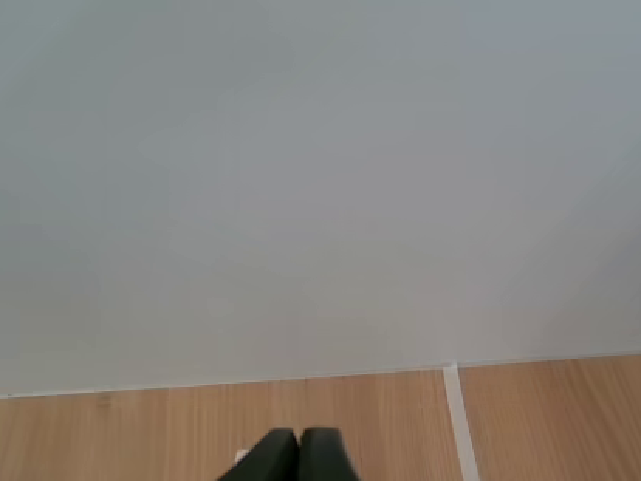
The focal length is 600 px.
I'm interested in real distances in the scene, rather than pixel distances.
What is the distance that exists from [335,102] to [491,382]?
0.278 m

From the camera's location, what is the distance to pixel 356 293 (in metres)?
0.406

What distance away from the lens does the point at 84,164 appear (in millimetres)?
318

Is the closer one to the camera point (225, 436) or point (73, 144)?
point (73, 144)

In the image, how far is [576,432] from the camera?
0.429 m

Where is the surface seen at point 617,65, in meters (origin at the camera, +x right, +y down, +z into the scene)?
(0.143, -0.084, 0.284)

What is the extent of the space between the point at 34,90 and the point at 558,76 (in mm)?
243

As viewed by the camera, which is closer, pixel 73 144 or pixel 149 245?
pixel 73 144

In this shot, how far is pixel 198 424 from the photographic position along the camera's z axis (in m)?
0.460

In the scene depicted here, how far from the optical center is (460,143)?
31.5cm

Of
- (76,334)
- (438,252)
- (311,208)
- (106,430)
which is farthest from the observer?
(106,430)

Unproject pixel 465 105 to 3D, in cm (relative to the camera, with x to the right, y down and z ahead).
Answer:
(7.2, -6.6, 29.8)

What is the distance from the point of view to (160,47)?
0.272 meters

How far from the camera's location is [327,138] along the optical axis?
1.018 ft

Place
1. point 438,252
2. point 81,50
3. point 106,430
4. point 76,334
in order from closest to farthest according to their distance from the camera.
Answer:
point 81,50 < point 438,252 < point 76,334 < point 106,430

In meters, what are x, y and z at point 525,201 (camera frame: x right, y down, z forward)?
(0.121, -0.023, 0.348)

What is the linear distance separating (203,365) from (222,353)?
0.92 inches

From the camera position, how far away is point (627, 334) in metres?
0.454

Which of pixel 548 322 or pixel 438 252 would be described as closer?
pixel 438 252

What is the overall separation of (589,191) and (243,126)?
0.658 feet

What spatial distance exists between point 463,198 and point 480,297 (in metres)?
0.100

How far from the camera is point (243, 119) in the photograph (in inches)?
11.83

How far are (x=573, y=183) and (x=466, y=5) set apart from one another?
0.132 meters
